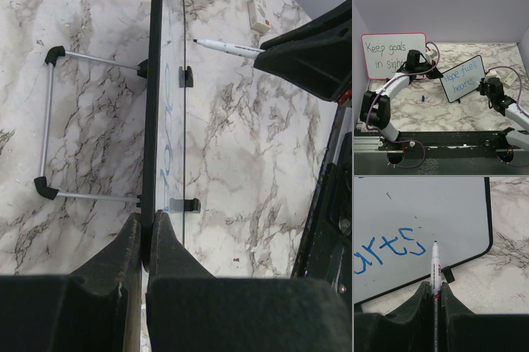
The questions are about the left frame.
Along the tool axis, the whiteboard at pixel (153, 110) sits beyond the tool tip by 3.2 cm.
